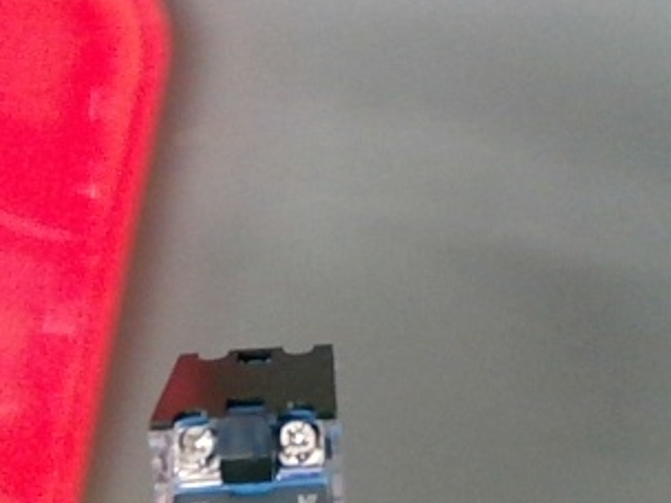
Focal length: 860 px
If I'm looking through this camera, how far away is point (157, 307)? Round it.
37 cm
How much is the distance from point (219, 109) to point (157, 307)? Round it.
9 cm
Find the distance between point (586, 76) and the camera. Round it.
31 cm
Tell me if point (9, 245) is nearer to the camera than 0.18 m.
no
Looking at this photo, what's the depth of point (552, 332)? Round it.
36 cm
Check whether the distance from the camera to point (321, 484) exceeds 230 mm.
no
